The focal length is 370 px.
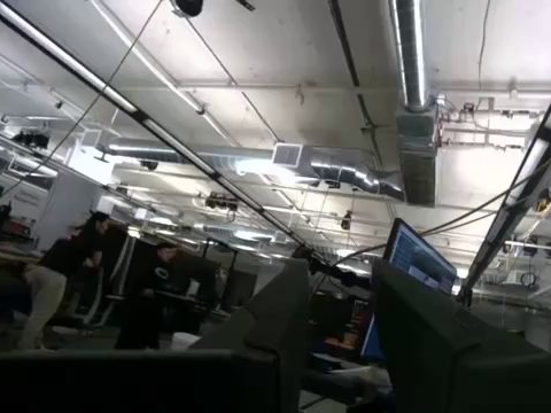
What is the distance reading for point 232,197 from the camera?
18.400 feet

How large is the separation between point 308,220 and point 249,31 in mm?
3181

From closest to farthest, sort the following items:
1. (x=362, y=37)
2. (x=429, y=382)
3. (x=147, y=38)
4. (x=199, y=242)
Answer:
1. (x=429, y=382)
2. (x=362, y=37)
3. (x=147, y=38)
4. (x=199, y=242)

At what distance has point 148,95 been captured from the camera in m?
3.913

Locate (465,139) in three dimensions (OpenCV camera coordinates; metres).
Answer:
(1.598, -0.566, 2.998)

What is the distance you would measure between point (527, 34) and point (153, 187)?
16.284 ft

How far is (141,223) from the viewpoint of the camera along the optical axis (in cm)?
563.9

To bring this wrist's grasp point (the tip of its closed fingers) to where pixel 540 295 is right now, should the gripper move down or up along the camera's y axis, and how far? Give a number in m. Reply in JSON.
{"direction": "down", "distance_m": 1.196}

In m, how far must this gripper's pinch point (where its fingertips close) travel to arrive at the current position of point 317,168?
3.619

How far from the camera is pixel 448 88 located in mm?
2621

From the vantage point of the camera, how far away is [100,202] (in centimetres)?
563.4

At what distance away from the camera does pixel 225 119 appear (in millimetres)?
3970

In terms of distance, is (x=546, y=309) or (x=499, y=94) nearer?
(x=499, y=94)

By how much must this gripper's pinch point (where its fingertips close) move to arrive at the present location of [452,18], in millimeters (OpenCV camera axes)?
(1039, -1142, 2023)

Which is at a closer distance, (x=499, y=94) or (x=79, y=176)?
(x=499, y=94)

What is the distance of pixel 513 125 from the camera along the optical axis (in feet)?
8.915

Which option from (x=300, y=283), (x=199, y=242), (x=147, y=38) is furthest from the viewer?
(x=199, y=242)

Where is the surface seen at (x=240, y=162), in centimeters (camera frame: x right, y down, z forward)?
(-36.1, -46.6, 398.7)

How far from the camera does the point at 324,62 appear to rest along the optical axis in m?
2.818

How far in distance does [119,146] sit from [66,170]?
1.271m

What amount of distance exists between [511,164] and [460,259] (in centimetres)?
202.7

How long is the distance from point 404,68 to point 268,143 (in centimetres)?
222.6

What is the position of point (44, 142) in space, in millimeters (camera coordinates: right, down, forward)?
(-3228, -892, 5477)

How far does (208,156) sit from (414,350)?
409.1 cm

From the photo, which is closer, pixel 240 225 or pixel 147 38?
pixel 147 38

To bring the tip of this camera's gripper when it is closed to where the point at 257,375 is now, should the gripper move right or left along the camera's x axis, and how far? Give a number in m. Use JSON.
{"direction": "left", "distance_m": 0.022}

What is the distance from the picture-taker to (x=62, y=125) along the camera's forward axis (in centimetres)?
501.7
